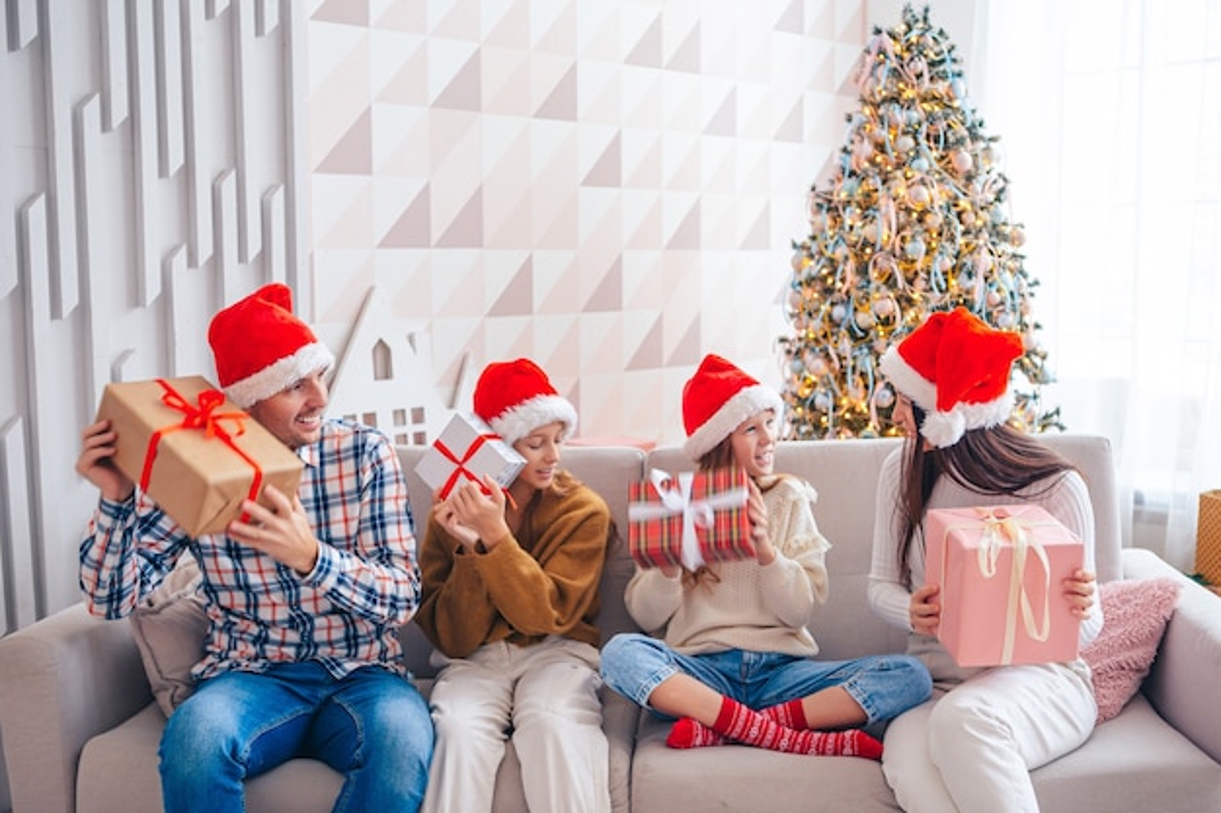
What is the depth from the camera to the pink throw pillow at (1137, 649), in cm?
252.0
